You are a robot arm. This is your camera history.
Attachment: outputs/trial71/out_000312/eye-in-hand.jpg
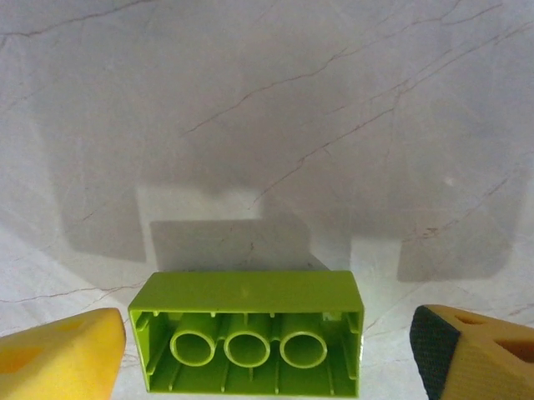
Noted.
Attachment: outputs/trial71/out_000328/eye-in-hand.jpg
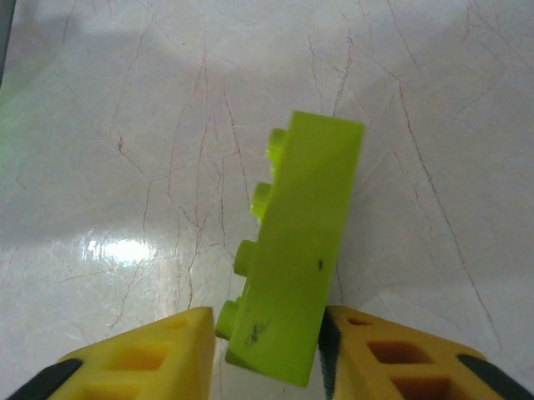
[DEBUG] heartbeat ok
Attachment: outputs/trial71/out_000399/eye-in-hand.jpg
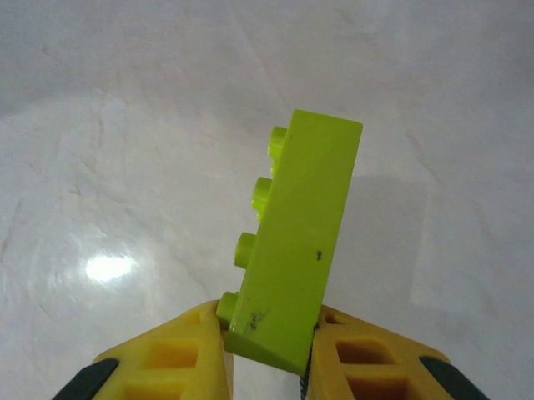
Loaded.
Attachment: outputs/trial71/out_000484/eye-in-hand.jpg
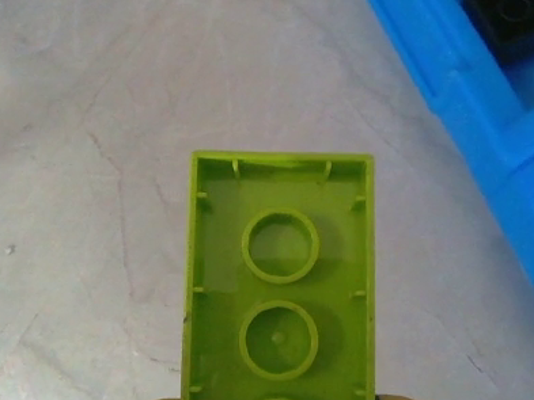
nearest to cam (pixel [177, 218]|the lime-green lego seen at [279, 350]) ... lime-green lego seen at [279, 350]
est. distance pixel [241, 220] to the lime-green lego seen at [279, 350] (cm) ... 2.3
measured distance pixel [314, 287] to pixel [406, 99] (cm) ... 17.7
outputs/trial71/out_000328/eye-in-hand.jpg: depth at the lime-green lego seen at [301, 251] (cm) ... 8.0
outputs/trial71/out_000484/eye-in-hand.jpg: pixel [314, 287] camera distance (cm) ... 8.8
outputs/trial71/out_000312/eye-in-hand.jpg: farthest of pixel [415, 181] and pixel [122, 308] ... pixel [122, 308]
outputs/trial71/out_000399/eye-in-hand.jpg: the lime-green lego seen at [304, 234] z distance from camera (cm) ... 7.9
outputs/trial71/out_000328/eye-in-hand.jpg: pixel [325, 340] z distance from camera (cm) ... 8.6
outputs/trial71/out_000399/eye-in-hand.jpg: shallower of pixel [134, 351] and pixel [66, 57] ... pixel [134, 351]
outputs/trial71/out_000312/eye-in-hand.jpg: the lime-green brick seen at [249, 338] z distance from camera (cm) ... 9.8
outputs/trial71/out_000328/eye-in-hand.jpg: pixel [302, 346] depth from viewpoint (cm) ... 7.8
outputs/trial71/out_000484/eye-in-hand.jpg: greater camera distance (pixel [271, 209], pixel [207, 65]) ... pixel [207, 65]
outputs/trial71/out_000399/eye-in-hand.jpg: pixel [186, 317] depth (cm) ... 8.2
